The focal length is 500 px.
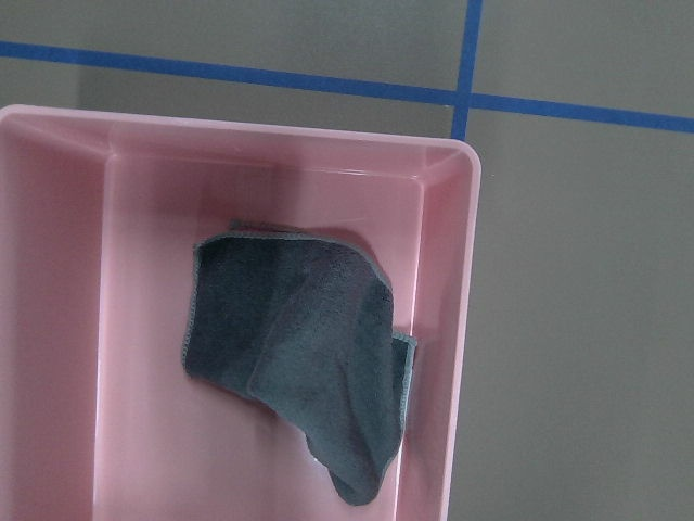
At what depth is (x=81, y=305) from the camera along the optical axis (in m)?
0.336

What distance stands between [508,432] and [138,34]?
15.20 inches

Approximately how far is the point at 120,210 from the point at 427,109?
22.6cm

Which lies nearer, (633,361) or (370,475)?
(370,475)

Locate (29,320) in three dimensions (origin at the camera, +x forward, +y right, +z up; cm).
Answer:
(28.4, -18.1, -3.5)

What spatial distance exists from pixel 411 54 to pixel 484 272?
0.528 ft

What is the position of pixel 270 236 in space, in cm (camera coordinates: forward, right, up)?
(35.1, -5.5, 1.6)

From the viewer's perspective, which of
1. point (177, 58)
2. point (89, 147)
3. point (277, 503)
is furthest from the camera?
point (277, 503)

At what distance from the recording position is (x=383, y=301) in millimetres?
349

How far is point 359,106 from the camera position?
1.147 ft

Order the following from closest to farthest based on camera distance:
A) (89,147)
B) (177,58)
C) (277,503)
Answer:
(89,147)
(177,58)
(277,503)

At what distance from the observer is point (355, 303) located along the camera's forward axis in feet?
1.107

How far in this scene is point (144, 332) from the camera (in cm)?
35.8

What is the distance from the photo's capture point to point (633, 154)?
0.353 metres

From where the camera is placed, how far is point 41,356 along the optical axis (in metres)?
0.298

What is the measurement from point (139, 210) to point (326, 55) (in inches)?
6.65

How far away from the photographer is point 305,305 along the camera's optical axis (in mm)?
321

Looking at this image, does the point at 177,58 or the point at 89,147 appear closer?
the point at 89,147

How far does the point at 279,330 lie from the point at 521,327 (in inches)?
6.89

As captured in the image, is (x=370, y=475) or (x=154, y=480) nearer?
(x=370, y=475)

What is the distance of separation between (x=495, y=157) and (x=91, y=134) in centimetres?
25.9

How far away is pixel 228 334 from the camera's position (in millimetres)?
353

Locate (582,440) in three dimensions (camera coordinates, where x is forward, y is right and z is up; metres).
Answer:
(0.370, 0.173, -0.134)
